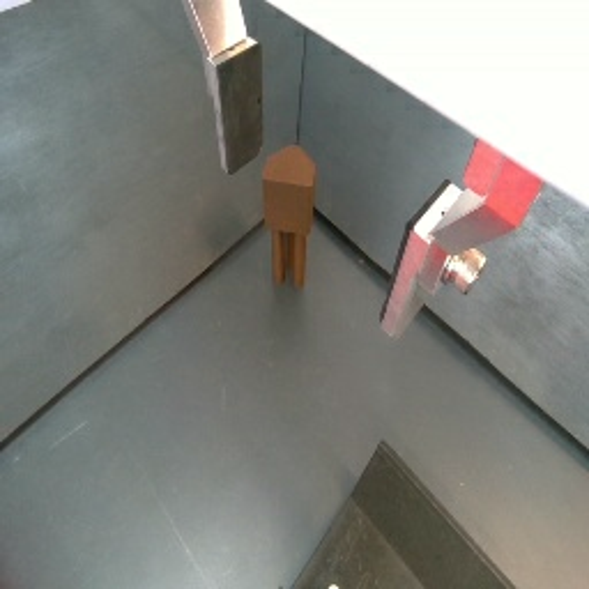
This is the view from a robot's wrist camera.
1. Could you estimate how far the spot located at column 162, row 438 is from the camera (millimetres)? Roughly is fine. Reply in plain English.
Roughly 287 mm from the viewpoint.
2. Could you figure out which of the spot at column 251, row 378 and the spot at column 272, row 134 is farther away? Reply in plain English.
The more distant is the spot at column 272, row 134.
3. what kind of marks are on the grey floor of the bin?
thin, light scratches
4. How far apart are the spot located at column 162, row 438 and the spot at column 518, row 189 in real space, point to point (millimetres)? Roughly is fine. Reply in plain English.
Just about 276 mm.
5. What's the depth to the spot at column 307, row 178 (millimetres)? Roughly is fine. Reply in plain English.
279 mm or so.
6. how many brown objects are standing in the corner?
There is one brown object in the corner.
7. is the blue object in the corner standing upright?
The object standing upright in the corner is brown, not blue.
